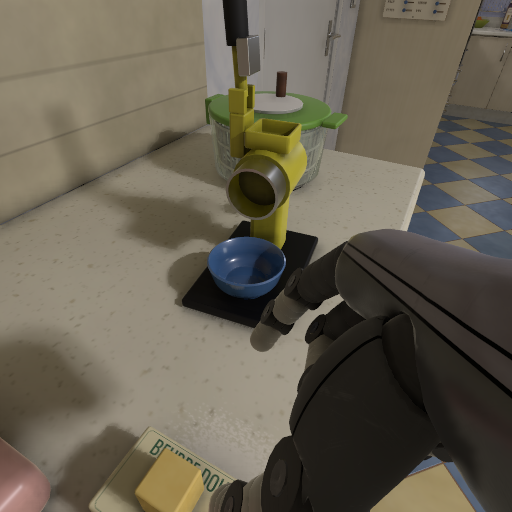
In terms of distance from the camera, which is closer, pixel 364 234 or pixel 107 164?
pixel 364 234

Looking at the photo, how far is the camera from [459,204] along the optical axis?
2.46 meters

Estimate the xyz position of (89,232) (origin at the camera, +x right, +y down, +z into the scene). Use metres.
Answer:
(-0.267, -0.038, 0.550)

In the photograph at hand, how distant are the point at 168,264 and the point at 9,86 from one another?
1.185 feet

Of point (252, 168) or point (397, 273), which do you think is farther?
point (252, 168)

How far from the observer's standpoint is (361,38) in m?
2.00

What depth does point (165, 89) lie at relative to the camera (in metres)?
0.80

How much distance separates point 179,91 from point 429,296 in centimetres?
90.3

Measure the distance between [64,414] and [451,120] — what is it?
15.835 feet

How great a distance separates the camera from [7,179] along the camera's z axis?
55.1 cm

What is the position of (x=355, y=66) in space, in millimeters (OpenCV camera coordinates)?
(606, -1154, 2089)

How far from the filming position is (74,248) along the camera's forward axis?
51.6cm

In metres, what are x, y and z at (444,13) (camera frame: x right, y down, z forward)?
(0.968, -1.245, 1.762)

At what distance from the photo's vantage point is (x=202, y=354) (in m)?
0.37

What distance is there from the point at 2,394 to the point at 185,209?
1.227 ft

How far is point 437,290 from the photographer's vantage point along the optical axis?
68 mm

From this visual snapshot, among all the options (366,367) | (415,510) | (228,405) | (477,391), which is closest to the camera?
(477,391)

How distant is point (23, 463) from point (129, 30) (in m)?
0.72

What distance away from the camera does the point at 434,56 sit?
6.186 ft

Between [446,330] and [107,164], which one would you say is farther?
[107,164]

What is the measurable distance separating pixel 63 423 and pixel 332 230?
0.44 meters

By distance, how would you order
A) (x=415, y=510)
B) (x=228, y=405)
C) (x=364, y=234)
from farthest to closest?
(x=415, y=510) > (x=228, y=405) > (x=364, y=234)

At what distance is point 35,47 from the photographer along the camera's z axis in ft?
1.74
